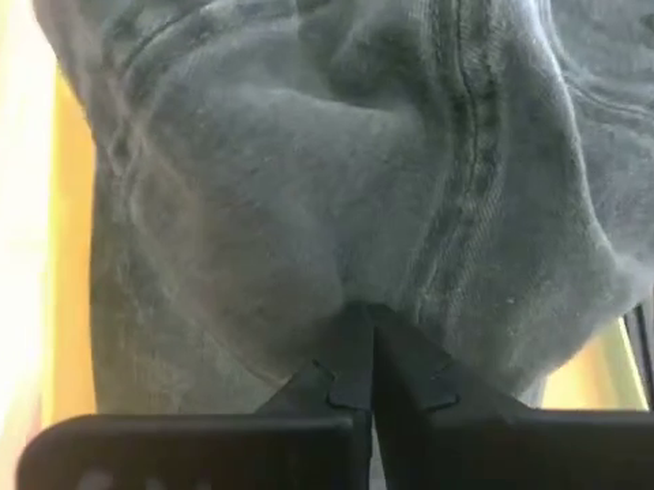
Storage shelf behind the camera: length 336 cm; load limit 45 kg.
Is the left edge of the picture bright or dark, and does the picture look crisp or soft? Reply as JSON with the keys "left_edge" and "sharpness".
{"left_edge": "bright", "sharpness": "soft"}
What's the camera's distance to the spot at (x=345, y=162), in inches?
3.7 inches
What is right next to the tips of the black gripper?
Grey stitched fabric
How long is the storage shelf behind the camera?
The storage shelf is 336 cm long.
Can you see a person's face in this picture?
No, there isn't one.
Find the depth of the spot at pixel (x=555, y=260). (in inches)
3.9 inches
How far is the spot at pixel (x=541, y=177) from me, looking through this camera, in inches?
3.8 inches
